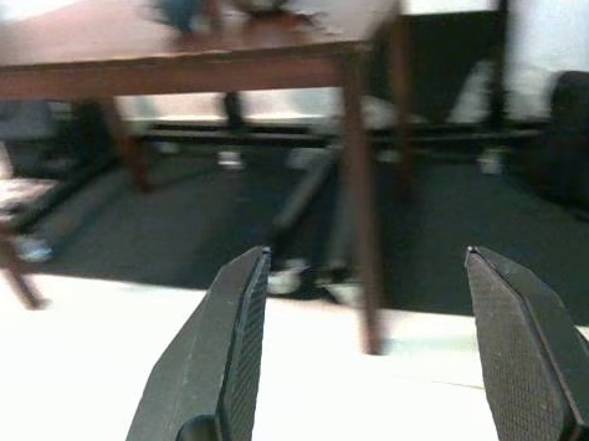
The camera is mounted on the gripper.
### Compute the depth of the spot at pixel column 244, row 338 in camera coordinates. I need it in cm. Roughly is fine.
8

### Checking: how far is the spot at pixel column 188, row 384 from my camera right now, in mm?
73

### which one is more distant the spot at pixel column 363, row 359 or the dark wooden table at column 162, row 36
spot at pixel column 363, row 359

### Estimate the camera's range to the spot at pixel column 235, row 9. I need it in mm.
957

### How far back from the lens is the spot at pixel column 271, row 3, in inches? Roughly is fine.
35

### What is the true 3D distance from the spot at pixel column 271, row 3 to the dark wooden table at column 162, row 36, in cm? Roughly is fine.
21

